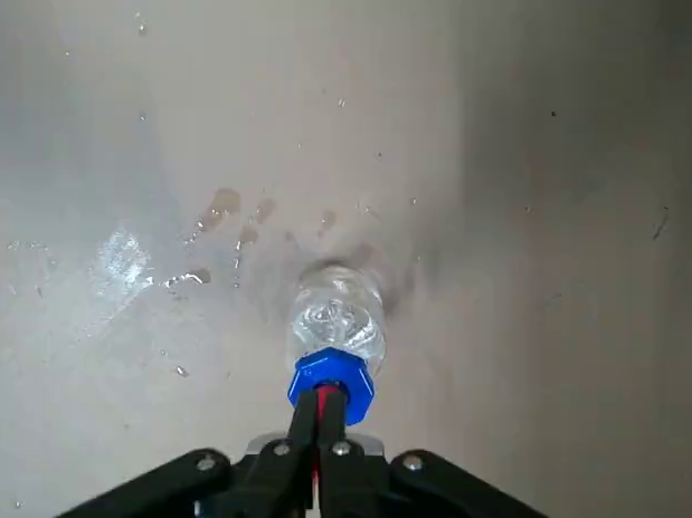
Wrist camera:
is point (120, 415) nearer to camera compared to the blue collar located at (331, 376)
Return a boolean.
false
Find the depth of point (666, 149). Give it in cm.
25.3 centimetres
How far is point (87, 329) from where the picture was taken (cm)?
29.2 centimetres
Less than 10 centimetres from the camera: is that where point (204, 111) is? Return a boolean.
false
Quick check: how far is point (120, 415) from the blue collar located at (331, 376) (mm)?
217 millimetres
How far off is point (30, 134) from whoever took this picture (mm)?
260 millimetres
